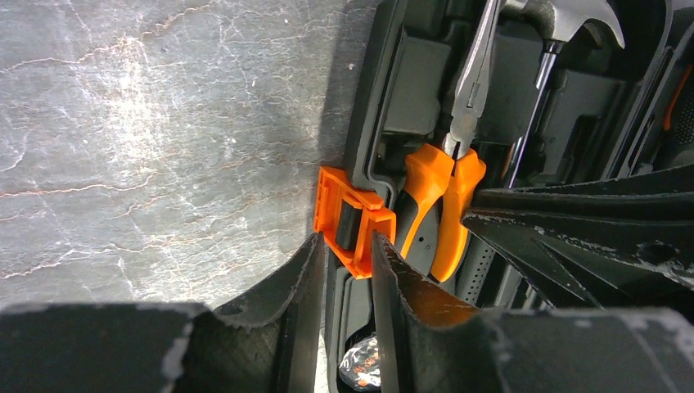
The estimated depth of the spot at (23, 290) from the camera is 160 millimeters.
The distance of the spot at (385, 102) from the spot at (651, 192) is about 103 millimeters.
The spot at (385, 102) appears at a camera distance of 141 millimeters.
The depth at the spot at (649, 67) is 172 millimeters.
Between the spot at (350, 289) and the spot at (316, 260), the distance is 73 millimeters.
